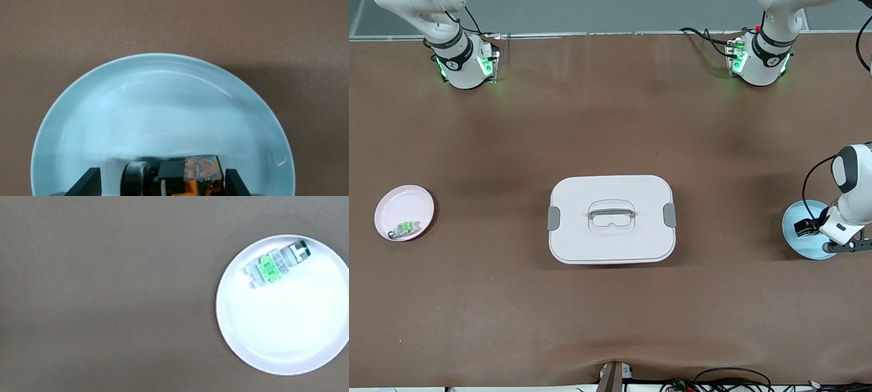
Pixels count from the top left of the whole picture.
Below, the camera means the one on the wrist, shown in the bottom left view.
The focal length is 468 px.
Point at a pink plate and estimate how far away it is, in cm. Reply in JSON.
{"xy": [289, 324], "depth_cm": 62.2}
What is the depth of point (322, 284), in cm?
61.5
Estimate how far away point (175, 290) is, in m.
0.63
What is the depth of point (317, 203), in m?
0.61
